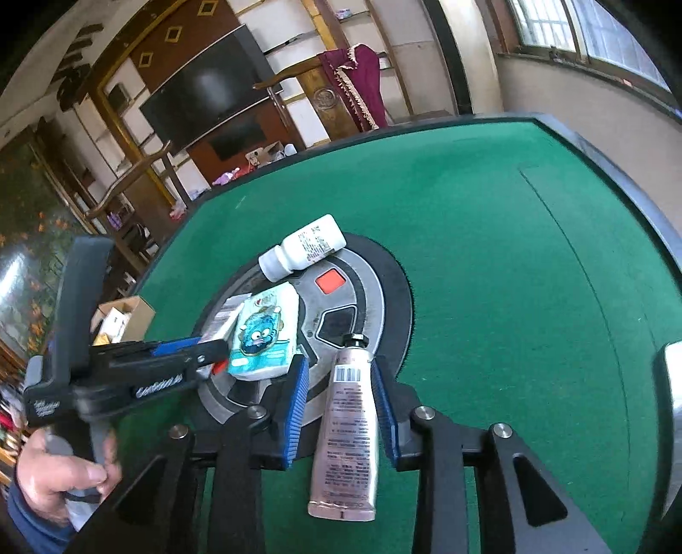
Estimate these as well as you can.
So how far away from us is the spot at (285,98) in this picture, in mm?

Approximately 1607 mm.

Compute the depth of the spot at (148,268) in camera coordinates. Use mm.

Approximately 471 mm.

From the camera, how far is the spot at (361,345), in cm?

Approximately 17.5 cm.

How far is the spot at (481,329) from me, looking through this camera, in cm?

Approximately 15.0 cm.

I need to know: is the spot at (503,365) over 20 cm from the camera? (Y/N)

N.

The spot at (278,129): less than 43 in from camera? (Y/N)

N.

